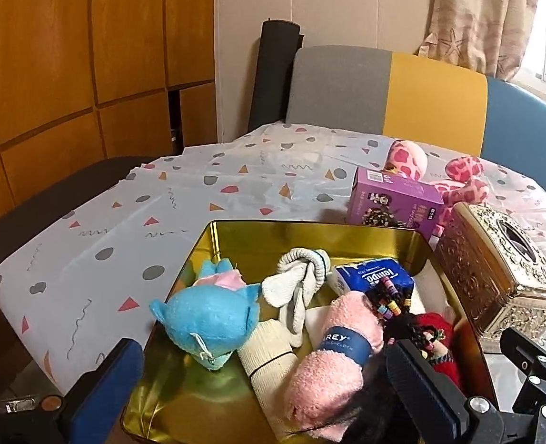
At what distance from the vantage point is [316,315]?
0.872 ft

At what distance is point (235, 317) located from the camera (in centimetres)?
20.2

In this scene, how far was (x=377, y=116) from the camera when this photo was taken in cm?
95.8

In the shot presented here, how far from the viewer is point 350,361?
185mm

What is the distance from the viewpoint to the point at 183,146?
1.29 meters

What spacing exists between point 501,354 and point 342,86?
99.6 centimetres

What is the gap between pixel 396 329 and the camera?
0.706ft

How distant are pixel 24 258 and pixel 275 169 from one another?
528mm

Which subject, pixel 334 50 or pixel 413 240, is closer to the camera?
pixel 413 240

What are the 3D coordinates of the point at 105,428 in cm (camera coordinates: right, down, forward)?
(-5.1, 6.1, 6.1)

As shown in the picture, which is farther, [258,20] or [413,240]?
[258,20]

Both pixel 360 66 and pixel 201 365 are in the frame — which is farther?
pixel 360 66

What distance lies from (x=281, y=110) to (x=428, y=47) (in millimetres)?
713

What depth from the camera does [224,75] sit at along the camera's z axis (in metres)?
1.40

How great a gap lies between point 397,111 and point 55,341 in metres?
1.10

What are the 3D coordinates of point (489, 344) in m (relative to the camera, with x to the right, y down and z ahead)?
(0.232, 0.121, 0.227)

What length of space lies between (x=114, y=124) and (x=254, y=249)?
0.85 m

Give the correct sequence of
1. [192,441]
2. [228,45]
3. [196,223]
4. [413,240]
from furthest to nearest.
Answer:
[228,45]
[196,223]
[413,240]
[192,441]

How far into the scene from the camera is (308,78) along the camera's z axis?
103.6 cm

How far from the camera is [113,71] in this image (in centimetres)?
82.0

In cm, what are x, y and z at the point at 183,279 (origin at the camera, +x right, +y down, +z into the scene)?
(-9.0, 5.7, 28.1)

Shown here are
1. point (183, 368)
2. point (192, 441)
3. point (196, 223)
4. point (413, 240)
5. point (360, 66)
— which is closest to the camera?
point (192, 441)

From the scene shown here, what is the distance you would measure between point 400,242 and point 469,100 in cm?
84.2
